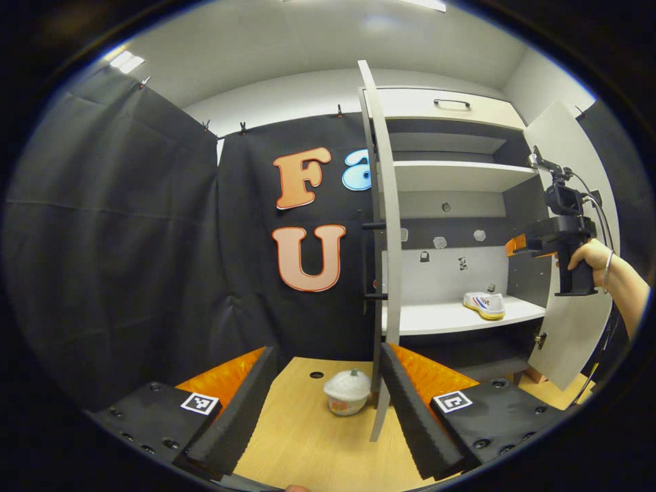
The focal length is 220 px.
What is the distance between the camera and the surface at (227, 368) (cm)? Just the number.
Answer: 10.3
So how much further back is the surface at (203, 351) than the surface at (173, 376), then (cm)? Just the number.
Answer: 17.7
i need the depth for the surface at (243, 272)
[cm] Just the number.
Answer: 95.2
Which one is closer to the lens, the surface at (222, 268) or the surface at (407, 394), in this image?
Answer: surface at (407, 394)
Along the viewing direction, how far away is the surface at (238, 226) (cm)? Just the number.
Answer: 97.2
